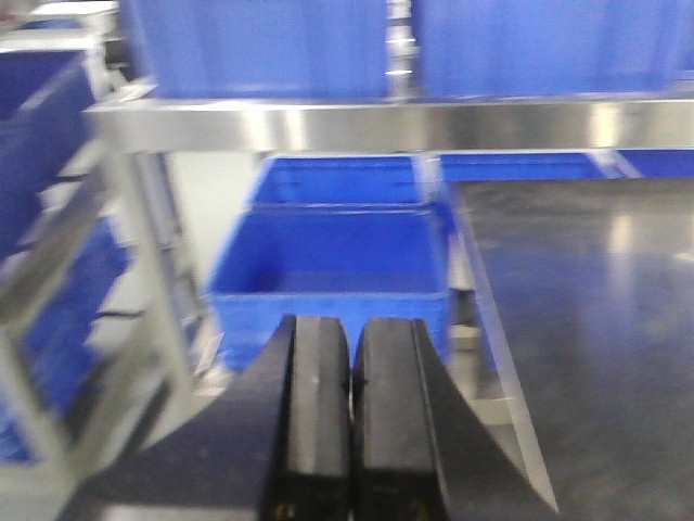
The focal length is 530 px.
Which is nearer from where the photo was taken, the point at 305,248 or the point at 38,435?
the point at 38,435

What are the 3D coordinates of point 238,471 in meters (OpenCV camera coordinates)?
(-0.012, 0.028, 0.065)

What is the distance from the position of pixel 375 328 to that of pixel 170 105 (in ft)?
1.761

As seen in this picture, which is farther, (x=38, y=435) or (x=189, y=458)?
(x=38, y=435)

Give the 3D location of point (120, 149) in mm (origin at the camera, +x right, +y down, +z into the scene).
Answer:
(-229, -93, 577)

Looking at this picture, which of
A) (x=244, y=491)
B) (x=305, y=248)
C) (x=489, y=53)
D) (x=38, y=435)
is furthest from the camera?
(x=305, y=248)

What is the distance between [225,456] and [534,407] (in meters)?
0.332

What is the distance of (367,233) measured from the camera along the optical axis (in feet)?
2.278

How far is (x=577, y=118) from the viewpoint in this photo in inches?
23.13

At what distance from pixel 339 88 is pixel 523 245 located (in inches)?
10.74

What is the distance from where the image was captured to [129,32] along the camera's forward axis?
60.3 centimetres

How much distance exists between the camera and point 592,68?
2.086 feet

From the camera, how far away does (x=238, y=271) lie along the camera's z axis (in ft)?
3.457

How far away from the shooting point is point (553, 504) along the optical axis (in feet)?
0.977

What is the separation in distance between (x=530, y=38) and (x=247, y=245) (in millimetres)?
678

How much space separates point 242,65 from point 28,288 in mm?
547

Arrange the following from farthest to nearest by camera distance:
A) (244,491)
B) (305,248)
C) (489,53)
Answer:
(305,248) → (489,53) → (244,491)

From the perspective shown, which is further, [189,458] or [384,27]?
[384,27]

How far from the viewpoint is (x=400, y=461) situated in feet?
0.243

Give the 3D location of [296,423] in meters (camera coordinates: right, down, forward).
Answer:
(-0.006, 0.029, 0.084)

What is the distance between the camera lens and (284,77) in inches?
24.14

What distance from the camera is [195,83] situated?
0.608 metres

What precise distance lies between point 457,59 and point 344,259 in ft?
1.612
